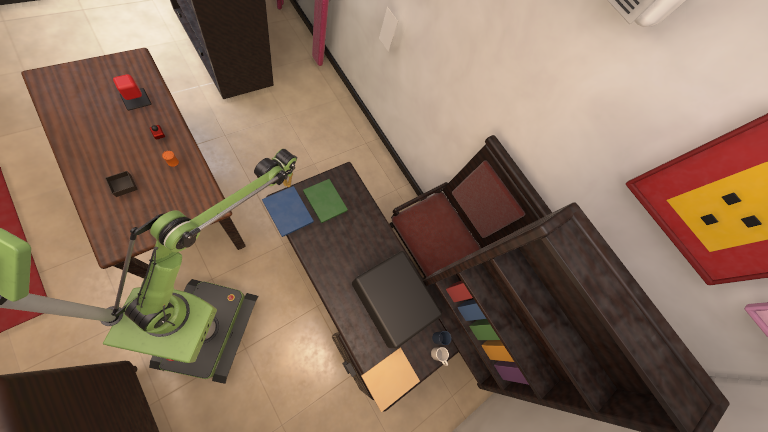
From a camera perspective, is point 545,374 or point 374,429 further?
point 374,429

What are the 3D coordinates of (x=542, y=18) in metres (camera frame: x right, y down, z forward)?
(0.778, -0.969, 1.552)

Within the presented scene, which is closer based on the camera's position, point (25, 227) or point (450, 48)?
point (450, 48)

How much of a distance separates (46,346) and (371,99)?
10.375ft

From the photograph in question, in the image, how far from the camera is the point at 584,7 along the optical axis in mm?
1390

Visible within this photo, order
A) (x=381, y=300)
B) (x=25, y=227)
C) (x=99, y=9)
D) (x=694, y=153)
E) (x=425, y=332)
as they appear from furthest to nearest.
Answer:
(x=99, y=9) → (x=25, y=227) → (x=425, y=332) → (x=381, y=300) → (x=694, y=153)

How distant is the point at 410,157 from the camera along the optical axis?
3.084 m

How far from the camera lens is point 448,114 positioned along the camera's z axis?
238.8 centimetres

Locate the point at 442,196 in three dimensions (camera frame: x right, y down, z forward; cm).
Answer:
(48.8, -16.3, 263.5)

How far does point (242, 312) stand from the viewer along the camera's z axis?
7.652ft

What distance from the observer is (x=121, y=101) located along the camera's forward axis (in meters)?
2.009

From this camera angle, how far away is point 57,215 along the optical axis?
7.854ft

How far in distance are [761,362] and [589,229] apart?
1209 mm

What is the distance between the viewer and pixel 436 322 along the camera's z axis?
80.27 inches

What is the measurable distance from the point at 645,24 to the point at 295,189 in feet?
6.124

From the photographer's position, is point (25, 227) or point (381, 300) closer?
point (381, 300)

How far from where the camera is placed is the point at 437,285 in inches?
72.62

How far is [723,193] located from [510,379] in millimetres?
1223

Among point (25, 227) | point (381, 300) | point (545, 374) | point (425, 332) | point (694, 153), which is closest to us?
point (694, 153)

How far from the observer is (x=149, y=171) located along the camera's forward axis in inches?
74.74

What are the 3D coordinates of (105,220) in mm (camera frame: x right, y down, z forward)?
(-1539, 25, 1748)

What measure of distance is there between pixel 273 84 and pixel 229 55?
591 millimetres

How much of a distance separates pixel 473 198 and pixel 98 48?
3678 mm
